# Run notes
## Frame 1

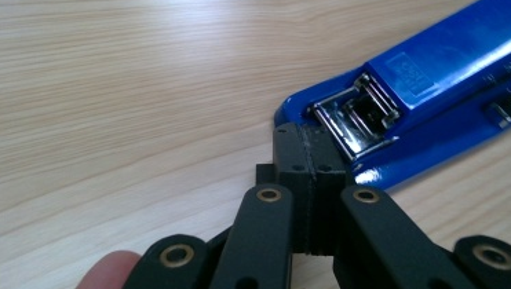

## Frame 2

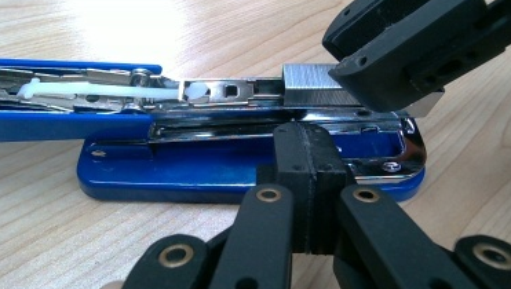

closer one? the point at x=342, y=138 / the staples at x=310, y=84 staples at x=310, y=84
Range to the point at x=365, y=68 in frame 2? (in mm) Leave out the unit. 78
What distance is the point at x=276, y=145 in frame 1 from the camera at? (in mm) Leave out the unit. 86
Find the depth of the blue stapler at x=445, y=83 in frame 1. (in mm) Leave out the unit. 96
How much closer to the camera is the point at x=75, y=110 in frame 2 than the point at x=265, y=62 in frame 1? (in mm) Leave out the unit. 42
